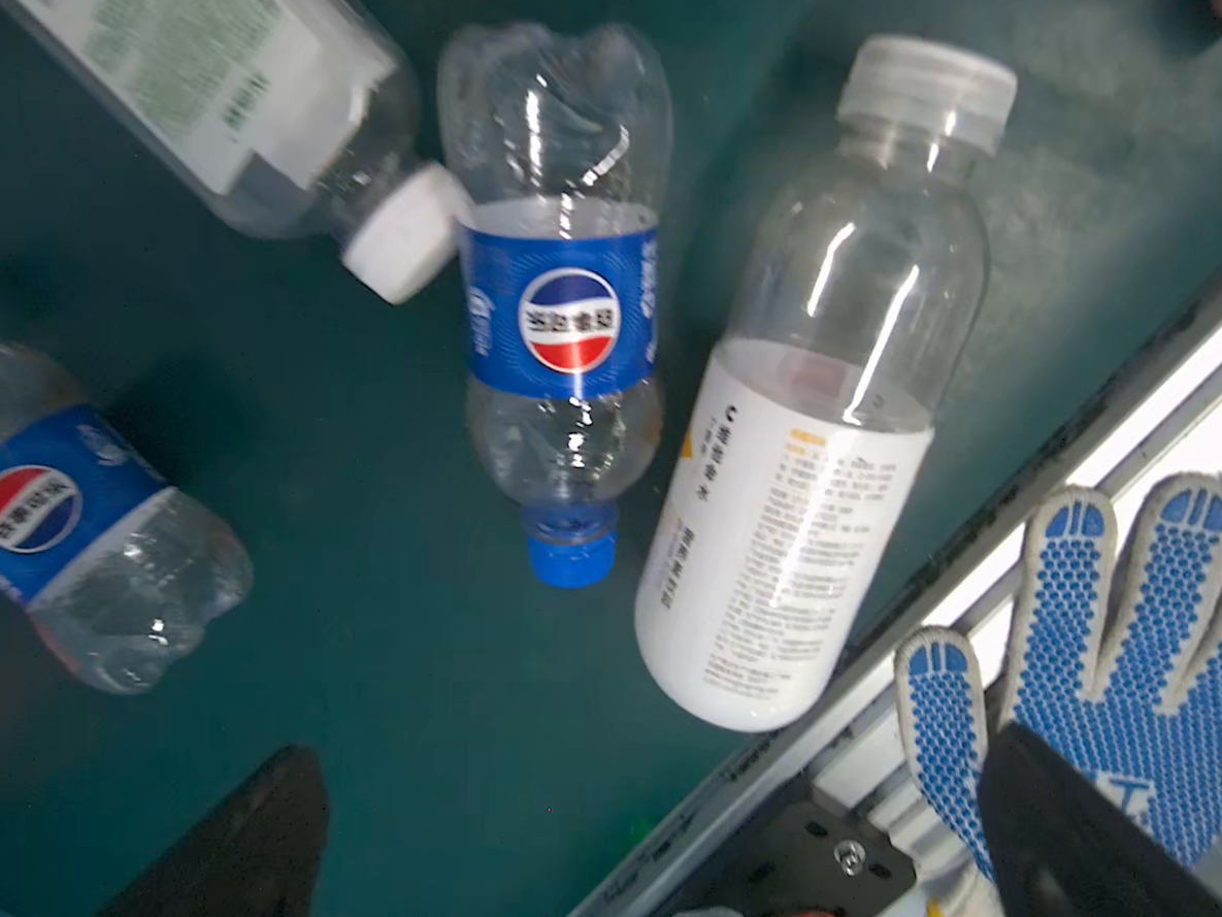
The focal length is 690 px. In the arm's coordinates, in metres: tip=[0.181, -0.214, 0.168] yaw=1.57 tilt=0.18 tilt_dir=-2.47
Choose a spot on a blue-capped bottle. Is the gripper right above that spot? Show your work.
Blue-capped bottle: pixel (552, 106)
Where the gripper would land: (682, 374)
Gap right in the picture ≈ -0.030 m
Gap up in the picture ≈ 0.082 m
Picture right, in the arm's axes = (cos(yaw), sin(yaw)) = (cos(1.57), sin(1.57)) = (0.001, 1.000)
Picture up, in the arm's axes = (-sin(yaw), cos(yaw)) = (-1.000, 0.001)
Move = gap right · picture right + gap up · picture up = -0.030 · (0.001, 1.000) + 0.082 · (-1.000, 0.001) = (-0.082, -0.030) m
Goal = tip + move = (0.181, -0.214) + (-0.082, -0.030) = (0.099, -0.244) m
Distance to move = √((-0.082)² + (-0.030)²) = 0.087 m
Lined up (within 0.02 m)? 0.087 ≥ 0.02, so no
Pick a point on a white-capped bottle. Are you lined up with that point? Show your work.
White-capped bottle: pixel (868, 269)
Where the gripper would land: (682, 374)
Gap right in the picture ≈ 0.049 m
Gap up in the picture ≈ 0.046 m
Picture right, in the arm's axes = (cos(yaw), sin(yaw)) = (cos(1.57), sin(1.57)) = (0.001, 1.000)
Picture up, in the arm's axes = (-sin(yaw), cos(yaw)) = (-1.000, 0.001)
Move = gap right · picture right + gap up · picture up = 0.049 · (0.001, 1.000) + 0.046 · (-1.000, 0.001) = (-0.046, 0.049) m
Goal = tip + move = (0.181, -0.214) + (-0.046, 0.049) = (0.135, -0.165) m
Distance to move = √((-0.046)² + 0.049²) = 0.067 m
Lined up (within 0.02 m)? 0.067 ≥ 0.02, so no
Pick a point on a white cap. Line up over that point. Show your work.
White cap: pixel (923, 85)
Where the gripper would land: (682, 374)
Gap right in the picture ≈ 0.058 m
Gap up in the picture ≈ 0.086 m
Picture right, in the arm's axes = (cos(yaw), sin(yaw)) = (cos(1.57), sin(1.57)) = (0.001, 1.000)
Picture up, in the arm's axes = (-sin(yaw), cos(yaw)) = (-1.000, 0.001)
Move = gap right · picture right + gap up · picture up = 0.058 · (0.001, 1.000) + 0.086 · (-1.000, 0.001) = (-0.086, 0.058) m
Goal = tip + move = (0.181, -0.214) + (-0.086, 0.058) = (0.095, -0.156) m
Distance to move = √((-0.086)² + 0.058²) = 0.104 m
Lined up already (within 0.02 m)? 0.104 ≥ 0.02, so no
